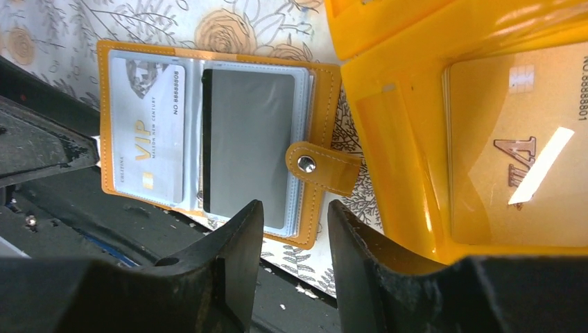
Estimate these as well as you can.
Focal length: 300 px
- Judging from the image, how far is the card holder @ column 331, row 177 from the pale VIP credit card @ column 148, row 82, in inches? A rough figure will do. Number only.
= 5
- Figure out the length of the pale VIP credit card @ column 148, row 82. Give it in inches. A rough figure will do. Number only.
= 4
- How far is the pale VIP credit card @ column 148, row 82 from where the picture was taken, in inches? A rough figure will do. Number only.
= 7
